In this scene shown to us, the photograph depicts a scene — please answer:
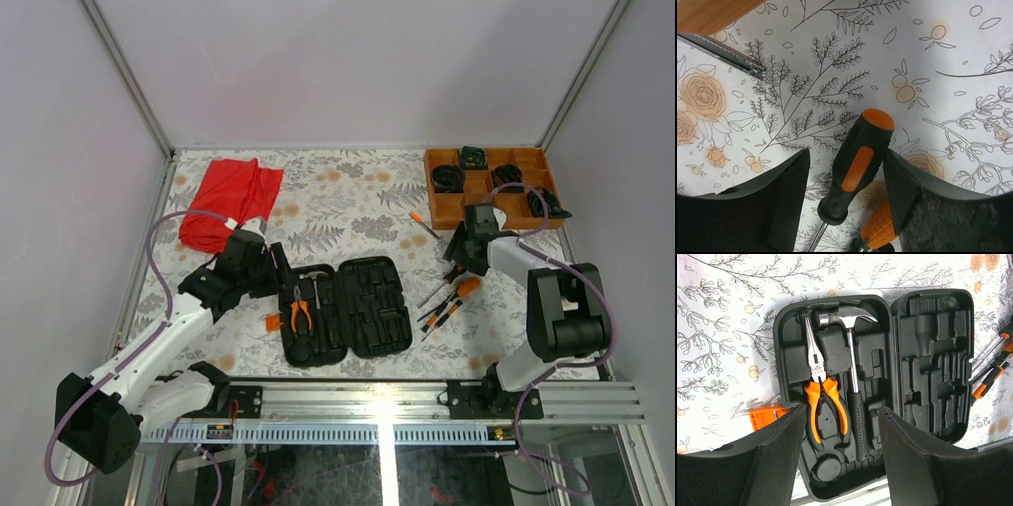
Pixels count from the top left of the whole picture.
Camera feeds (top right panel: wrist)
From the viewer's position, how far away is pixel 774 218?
7.9 cm

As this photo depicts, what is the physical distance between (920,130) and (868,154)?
0.05 metres

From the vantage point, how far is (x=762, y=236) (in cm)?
7.0

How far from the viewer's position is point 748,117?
0.539 ft

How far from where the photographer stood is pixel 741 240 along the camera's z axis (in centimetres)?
6.1

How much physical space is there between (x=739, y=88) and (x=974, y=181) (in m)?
0.19

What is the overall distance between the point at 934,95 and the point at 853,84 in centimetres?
5.6

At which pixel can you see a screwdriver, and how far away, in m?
[862, 152], 0.130 m

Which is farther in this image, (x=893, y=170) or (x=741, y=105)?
(x=741, y=105)

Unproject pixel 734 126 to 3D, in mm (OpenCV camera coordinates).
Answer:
(-93, -2, 169)

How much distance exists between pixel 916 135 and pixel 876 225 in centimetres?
7.6

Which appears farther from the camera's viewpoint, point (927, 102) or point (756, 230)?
point (927, 102)

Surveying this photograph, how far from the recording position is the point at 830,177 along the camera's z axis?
0.568 ft

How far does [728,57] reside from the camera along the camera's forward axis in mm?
149

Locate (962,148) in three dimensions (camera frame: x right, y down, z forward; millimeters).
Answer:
(84, 15, 149)

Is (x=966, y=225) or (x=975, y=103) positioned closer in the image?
(x=966, y=225)

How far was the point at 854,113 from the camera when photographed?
15.1 cm

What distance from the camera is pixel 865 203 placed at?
0.18 m
